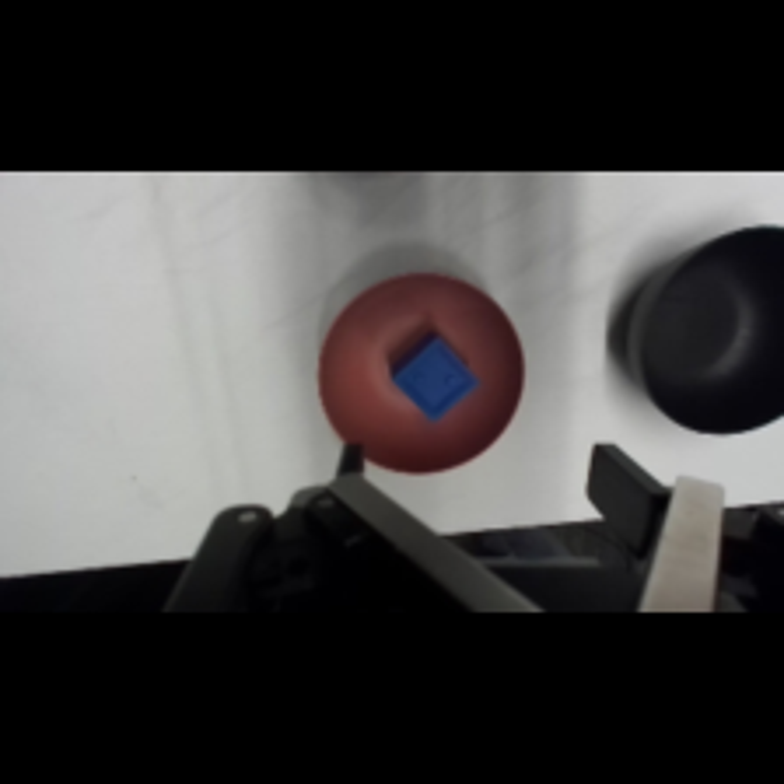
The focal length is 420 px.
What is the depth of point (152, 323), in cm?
39.4
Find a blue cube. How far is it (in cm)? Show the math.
Position in the image: (435, 376)
Edges: (414, 355), (456, 402)
Apparent span = sqrt((456 - 414)^2 + (402 - 355)^2) = 63 px
Real span: about 5.8 cm
Depth = focal length * real span / apparent span = 420 * 5.8 / 63 = 38.7 cm
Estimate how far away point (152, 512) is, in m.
0.450
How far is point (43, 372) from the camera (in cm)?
40.3
